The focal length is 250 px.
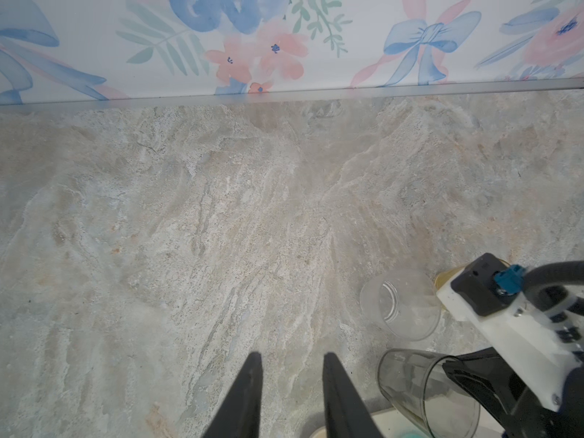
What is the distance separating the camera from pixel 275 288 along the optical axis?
1.065 feet

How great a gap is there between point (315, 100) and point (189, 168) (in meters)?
0.224

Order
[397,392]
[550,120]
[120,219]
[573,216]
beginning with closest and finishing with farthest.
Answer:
[397,392]
[120,219]
[573,216]
[550,120]

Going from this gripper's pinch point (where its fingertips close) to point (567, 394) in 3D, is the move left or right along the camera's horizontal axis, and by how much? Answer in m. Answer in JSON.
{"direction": "right", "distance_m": 0.165}

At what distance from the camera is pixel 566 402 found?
0.470 ft

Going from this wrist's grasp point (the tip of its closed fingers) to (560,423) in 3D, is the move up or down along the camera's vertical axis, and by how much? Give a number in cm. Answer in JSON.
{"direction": "down", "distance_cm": 6.5}

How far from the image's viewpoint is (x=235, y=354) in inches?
11.79

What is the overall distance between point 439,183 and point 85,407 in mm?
544

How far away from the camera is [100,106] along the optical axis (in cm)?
35.9

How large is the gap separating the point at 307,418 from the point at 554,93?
2.299 feet

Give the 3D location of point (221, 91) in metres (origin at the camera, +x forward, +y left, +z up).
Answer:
(0.401, 0.113, 0.191)

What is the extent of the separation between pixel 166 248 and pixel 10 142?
0.809 ft

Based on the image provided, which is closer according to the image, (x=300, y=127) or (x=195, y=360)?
(x=195, y=360)

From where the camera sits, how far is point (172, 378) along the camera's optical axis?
11.26 inches

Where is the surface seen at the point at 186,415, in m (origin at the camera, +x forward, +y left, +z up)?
(0.279, 0.120, -0.211)

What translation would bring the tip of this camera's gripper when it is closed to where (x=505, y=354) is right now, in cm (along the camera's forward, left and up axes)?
(7.3, -14.8, -3.7)

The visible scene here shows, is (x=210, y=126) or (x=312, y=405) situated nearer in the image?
(x=312, y=405)

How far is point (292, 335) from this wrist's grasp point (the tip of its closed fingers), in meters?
0.236

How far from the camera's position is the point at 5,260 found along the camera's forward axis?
0.296 meters

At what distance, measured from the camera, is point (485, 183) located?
40.7 centimetres

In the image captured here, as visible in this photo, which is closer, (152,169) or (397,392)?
(397,392)

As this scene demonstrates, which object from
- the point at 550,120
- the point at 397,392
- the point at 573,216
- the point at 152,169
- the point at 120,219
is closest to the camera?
the point at 397,392

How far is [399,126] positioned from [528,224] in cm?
25.9

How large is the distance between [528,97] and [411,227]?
36.8 centimetres

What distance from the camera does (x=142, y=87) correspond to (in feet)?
1.218

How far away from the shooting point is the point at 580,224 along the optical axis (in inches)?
16.11

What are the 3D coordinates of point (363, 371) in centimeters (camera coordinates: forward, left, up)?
(31.2, -9.3, -18.4)
